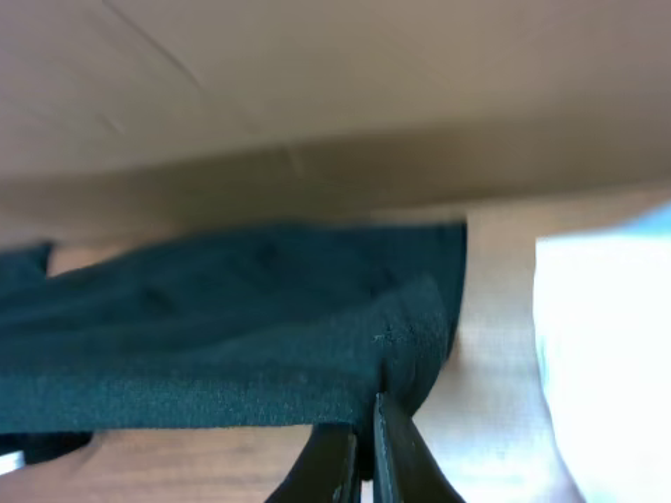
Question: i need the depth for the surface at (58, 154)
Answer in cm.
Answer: The depth is 43.0 cm.

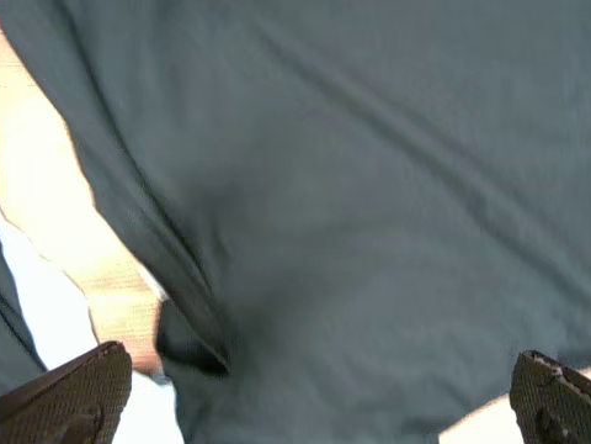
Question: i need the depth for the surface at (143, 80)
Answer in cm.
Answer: The depth is 33.3 cm.

